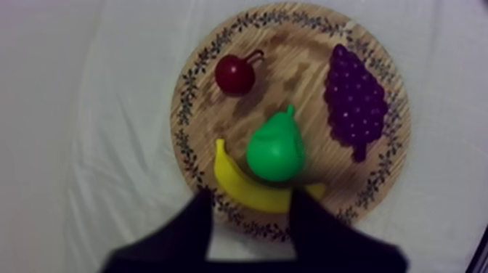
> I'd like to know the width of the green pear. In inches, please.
2.6
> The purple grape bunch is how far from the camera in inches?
11.3
